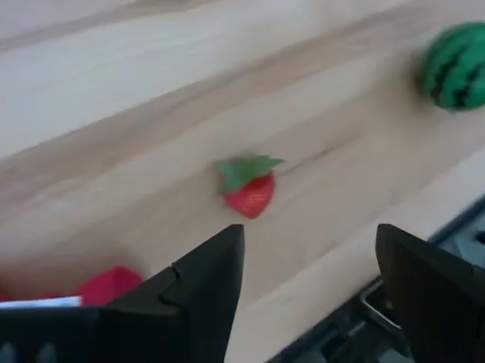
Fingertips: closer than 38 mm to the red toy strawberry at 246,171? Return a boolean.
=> False
